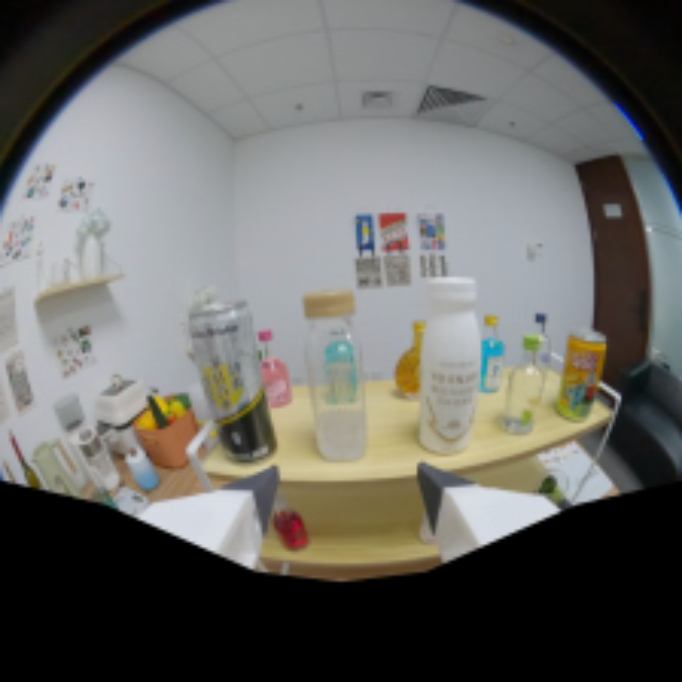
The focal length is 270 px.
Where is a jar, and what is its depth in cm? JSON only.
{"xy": [333, 345], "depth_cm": 19.2}
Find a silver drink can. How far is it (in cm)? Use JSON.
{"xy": [223, 342], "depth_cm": 18.6}
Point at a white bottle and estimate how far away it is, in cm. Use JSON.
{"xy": [452, 345], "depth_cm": 18.5}
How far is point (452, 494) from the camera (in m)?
0.083
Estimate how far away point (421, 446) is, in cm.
22.6
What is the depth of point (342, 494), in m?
0.374
